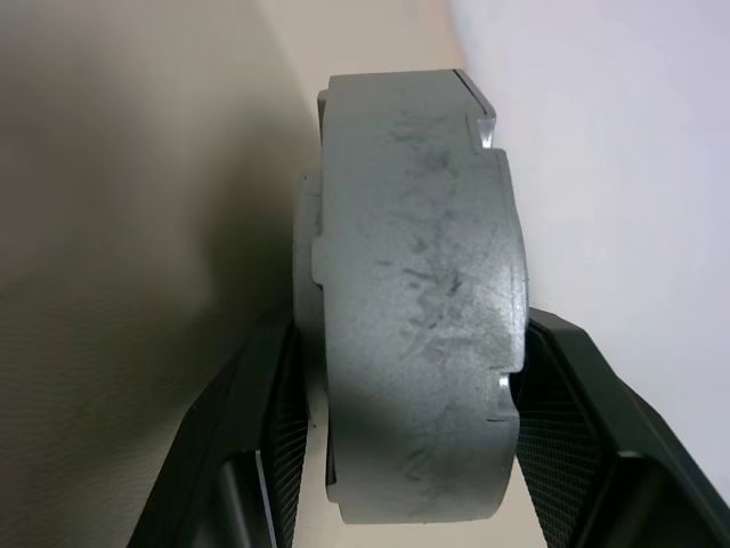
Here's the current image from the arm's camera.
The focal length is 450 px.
(1) Give the depth of the spot at (330,247) relative to the camera. No need to be exact. Tell me briefly.
Solution: Estimated at 7 centimeters.
(2) I'd like the distance from the camera to the spot at (452,239). No need to be exact. Answer in a sentence.
Solution: I'd say 7 centimeters.
(3) Is distance camera to the spot at (111,408) smaller than 20 centimeters? (Y/N)
Solution: Y.
(4) Please tell me the depth of the spot at (388,482) as seen from the camera. No need to be exact. Tell me briefly.
Solution: 7 centimeters from the camera.
(5) how far between the spot at (363,394) and the spot at (370,163)
No need to be exact. Tell me briefly.
Solution: 4 centimeters or so.
(6) Camera-to-spot at (465,88) range? No need to be exact. Tell me briefly.
Solution: Depth: 8 centimeters.
(7) Estimate depth: the spot at (363,394). No need to be exact. Tell me briefly.
Solution: 7 centimeters, roughly.
